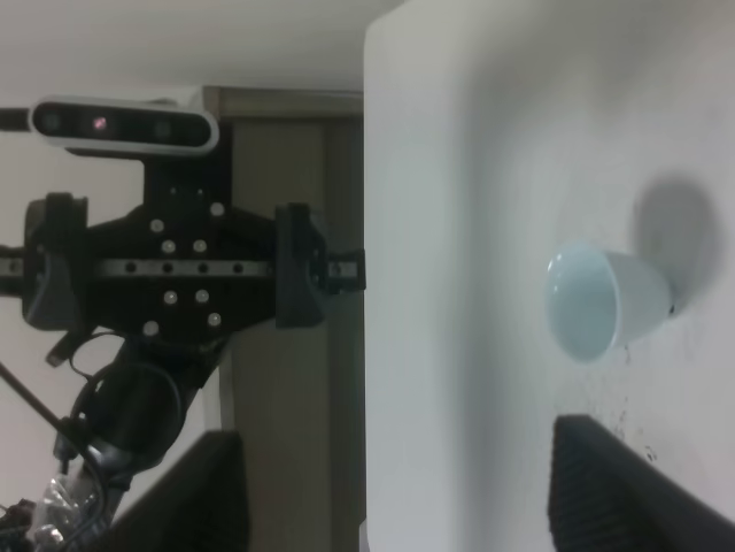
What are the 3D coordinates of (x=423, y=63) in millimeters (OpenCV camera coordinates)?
(48, -183, 590)

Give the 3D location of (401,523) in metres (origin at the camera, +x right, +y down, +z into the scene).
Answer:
(0.035, 0.245, 0.700)

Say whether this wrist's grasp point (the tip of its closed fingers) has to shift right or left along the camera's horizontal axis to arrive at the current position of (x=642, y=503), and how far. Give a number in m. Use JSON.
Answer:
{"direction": "right", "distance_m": 0.030}

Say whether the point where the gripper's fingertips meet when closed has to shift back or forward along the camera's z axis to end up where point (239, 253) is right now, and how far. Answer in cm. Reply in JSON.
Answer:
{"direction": "forward", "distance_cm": 17.7}

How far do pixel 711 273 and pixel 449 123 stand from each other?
0.944 ft

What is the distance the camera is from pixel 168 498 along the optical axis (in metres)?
0.09

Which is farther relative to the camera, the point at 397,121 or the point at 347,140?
the point at 347,140

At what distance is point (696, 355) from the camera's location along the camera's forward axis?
0.30 metres

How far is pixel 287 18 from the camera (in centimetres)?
72.1

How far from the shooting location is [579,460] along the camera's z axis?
4.12 inches

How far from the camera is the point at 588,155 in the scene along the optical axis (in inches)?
14.48

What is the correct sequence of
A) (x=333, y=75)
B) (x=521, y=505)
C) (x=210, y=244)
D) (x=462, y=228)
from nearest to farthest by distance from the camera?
(x=210, y=244)
(x=521, y=505)
(x=462, y=228)
(x=333, y=75)

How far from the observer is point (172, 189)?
28.9 cm

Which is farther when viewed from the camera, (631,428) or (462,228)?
(462,228)

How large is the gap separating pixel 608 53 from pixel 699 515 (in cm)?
31.0

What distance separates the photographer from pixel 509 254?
0.46 m

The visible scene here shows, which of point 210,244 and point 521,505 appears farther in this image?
point 521,505

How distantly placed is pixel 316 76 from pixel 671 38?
0.68m

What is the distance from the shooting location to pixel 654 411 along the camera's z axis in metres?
0.33

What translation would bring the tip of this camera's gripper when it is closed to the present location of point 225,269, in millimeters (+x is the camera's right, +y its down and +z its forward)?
(-65, -35, 175)

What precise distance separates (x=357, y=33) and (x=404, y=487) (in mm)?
483

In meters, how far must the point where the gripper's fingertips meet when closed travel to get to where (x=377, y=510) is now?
0.70

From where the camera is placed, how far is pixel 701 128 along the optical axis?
0.956 ft

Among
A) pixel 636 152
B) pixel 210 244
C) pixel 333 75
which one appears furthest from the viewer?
pixel 333 75

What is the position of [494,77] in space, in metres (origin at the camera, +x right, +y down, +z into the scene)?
(0.085, -0.135, 0.466)

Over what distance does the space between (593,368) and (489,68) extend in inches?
8.61

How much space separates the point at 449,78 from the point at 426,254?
0.15 metres
